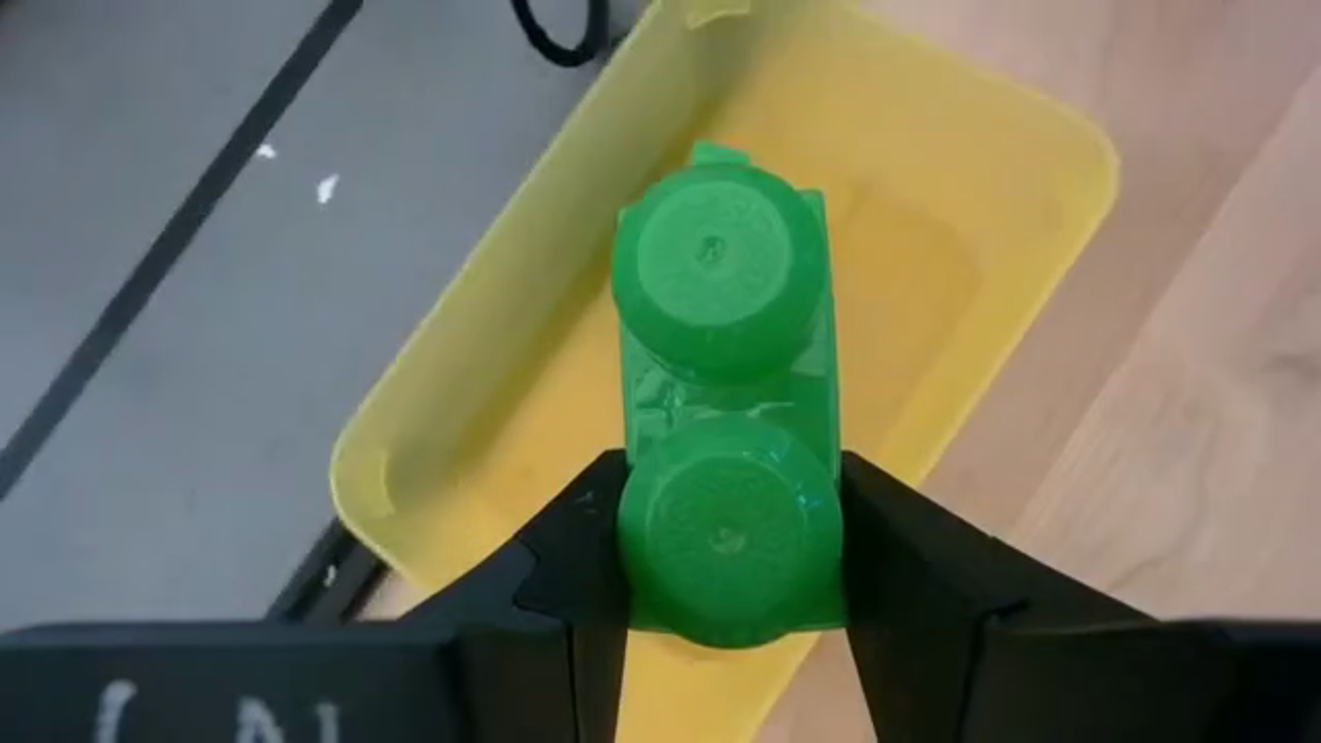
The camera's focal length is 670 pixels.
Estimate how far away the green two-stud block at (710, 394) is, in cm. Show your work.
Actual size ≈ 3.0 cm
Endpoints: (625, 397), (837, 392)
Apparent size = √((837 − 625)² + (397 − 392)²) = 212 px
Depth = focal length × actual size / apparent size = 670 × 3.0 / 212 = 9.5 cm
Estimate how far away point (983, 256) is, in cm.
20.5
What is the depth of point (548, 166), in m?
0.17
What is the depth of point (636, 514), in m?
0.08
